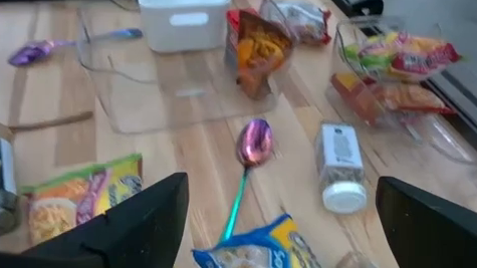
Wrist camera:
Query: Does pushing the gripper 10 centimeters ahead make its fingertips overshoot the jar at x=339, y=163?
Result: nope
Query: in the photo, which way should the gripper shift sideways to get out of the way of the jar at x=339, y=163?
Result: left
